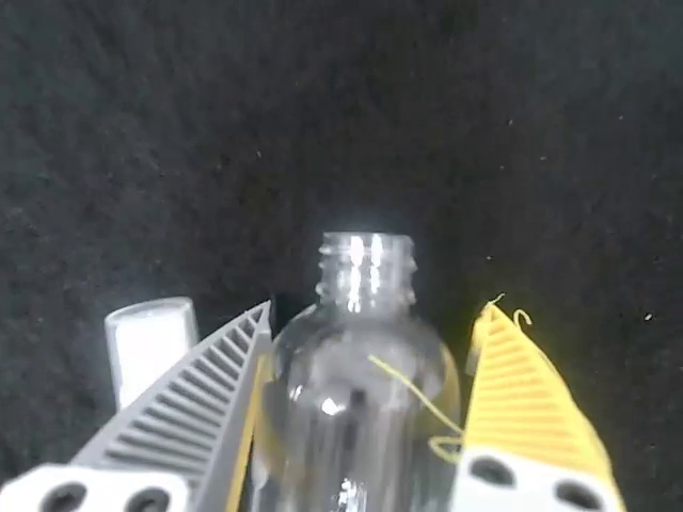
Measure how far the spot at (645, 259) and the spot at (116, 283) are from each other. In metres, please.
It's about 0.141m.
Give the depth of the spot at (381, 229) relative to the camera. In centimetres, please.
Roughly 12.9cm.
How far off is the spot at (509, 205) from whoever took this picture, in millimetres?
The camera is 131mm from the spot at (509, 205).
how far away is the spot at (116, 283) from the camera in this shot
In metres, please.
0.129m from the camera.
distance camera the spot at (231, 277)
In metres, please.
0.129m or so.
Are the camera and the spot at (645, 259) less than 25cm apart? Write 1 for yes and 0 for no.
1
